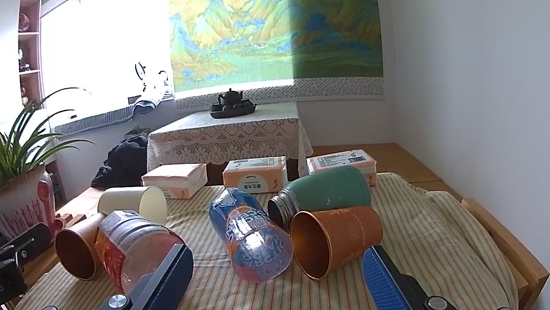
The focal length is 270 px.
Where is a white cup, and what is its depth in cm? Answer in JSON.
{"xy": [147, 201], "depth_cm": 34.1}
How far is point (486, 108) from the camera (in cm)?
76.5
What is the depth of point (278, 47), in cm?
161.0
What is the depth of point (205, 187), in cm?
51.6
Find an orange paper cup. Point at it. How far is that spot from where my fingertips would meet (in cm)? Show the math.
Where the fingertips would meet: pixel (278, 249), depth ≈ 12.9 cm
Orange paper cup: pixel (329, 238), depth ≈ 23.1 cm
Ahead = object depth − fingertip depth = 23.1 − 12.9 = 10.2 cm
Right of the fingertips ≈ 4.6 cm
Down from the fingertips ≈ 2.0 cm
Total distance = √(ahead² + right² + down²) = √(10.2² + 4.6² + 2.0²) = 11.4 cm
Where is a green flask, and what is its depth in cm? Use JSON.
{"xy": [338, 187], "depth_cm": 31.7}
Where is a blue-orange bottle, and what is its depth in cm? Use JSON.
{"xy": [259, 248], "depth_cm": 24.6}
